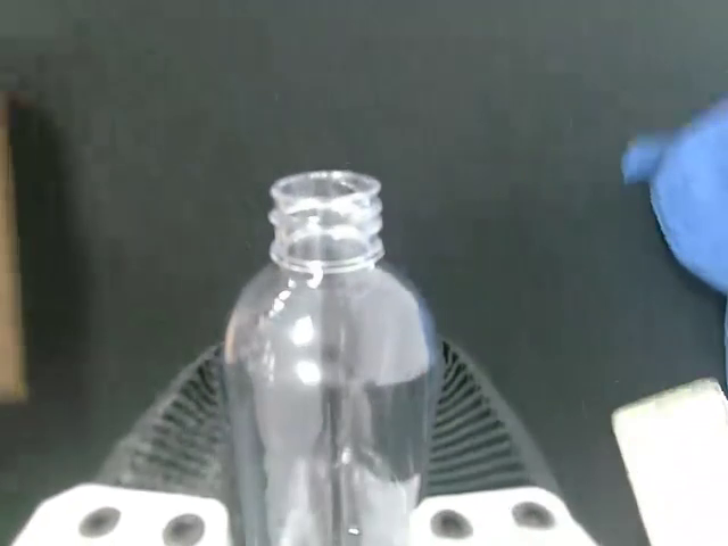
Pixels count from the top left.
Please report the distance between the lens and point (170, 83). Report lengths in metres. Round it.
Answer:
0.28 m.
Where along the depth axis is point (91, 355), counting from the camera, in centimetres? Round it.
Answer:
25 cm.
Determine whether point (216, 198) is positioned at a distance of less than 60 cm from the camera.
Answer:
Yes.
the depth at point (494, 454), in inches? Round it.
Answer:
3 in.
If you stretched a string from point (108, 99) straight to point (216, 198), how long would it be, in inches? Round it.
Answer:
3 in.
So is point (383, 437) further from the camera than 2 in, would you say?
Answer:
Yes.
